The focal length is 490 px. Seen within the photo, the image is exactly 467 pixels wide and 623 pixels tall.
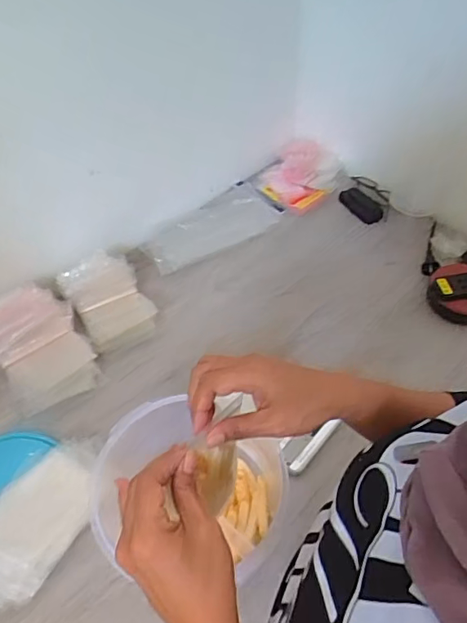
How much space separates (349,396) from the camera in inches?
16.54

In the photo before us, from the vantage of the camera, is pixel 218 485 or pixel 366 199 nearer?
pixel 218 485

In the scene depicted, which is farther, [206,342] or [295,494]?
[206,342]

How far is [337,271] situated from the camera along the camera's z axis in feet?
3.289

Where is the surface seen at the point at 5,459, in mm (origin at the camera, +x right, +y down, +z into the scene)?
(-341, 221, 736)

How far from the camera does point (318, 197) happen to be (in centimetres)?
112.7

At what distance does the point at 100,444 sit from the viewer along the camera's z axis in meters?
0.750

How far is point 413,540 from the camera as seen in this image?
0.254 m

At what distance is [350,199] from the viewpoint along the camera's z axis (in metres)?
1.117

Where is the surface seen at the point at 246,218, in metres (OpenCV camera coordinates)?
(0.028, -0.207, 1.096)

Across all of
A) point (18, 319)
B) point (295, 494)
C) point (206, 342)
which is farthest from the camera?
point (206, 342)

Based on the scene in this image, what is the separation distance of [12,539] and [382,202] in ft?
3.154

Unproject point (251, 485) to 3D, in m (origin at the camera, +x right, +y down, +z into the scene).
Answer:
(0.024, 0.233, 0.661)

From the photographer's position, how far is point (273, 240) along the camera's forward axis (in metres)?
1.042

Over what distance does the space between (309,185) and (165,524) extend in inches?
37.55

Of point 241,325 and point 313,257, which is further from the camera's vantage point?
point 313,257

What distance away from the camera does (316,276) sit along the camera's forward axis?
996 millimetres

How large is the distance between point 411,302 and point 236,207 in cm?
43.5

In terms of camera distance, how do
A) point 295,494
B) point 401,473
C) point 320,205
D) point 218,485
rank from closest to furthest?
point 401,473 < point 218,485 < point 295,494 < point 320,205

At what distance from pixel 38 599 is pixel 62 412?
0.846 ft

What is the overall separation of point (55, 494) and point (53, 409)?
0.145 meters

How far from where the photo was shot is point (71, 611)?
0.621 m

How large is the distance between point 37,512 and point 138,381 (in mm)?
258
